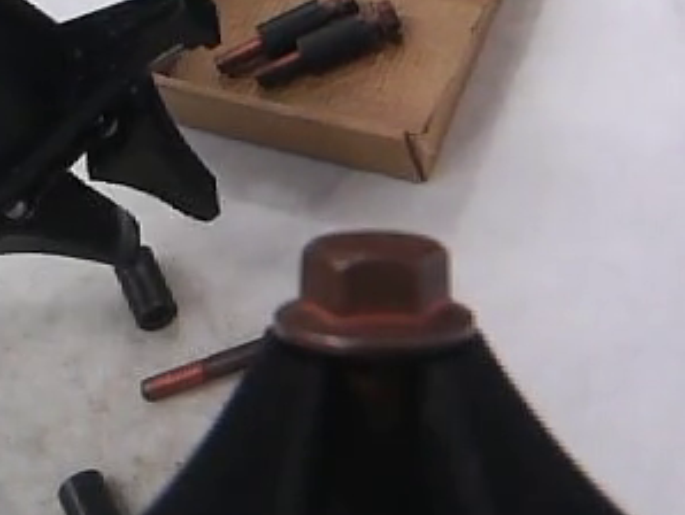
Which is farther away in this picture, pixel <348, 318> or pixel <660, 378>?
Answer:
pixel <660, 378>
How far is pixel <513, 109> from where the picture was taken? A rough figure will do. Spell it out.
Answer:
five hundred four millimetres
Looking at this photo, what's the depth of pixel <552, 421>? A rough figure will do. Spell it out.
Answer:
four hundred thirty-seven millimetres
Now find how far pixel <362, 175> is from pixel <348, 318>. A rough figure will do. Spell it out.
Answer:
three hundred ninety-six millimetres
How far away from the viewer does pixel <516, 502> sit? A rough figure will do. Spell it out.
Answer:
eighty-five millimetres
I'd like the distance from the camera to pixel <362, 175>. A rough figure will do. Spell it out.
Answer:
five hundred five millimetres
